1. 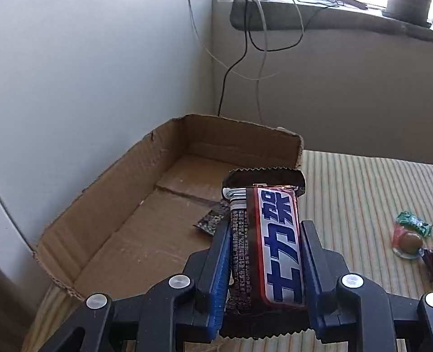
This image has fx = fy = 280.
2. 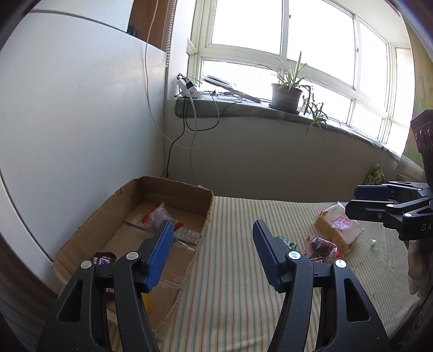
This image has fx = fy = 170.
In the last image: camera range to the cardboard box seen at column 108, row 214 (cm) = 24.6
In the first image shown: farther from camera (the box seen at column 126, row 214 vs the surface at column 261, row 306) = box seen at column 126, row 214
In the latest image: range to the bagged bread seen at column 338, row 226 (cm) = 27.2
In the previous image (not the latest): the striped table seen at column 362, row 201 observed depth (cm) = 30.0
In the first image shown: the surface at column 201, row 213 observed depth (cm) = 29.7
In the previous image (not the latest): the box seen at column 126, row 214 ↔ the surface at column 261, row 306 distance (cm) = 23.4
